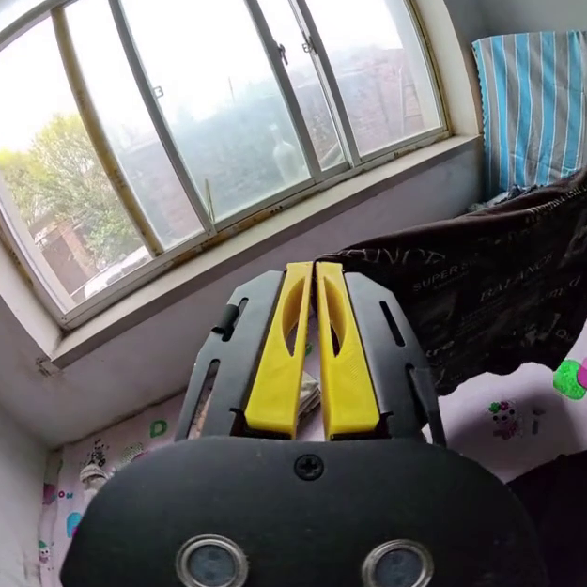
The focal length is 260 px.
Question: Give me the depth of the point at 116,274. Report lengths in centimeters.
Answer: The depth is 102.6 centimeters.

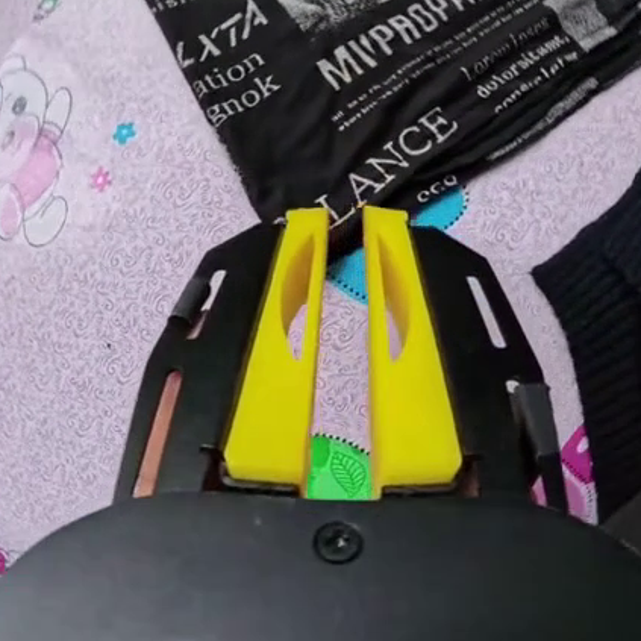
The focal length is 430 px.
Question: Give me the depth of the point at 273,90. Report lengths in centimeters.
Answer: The depth is 22.5 centimeters.

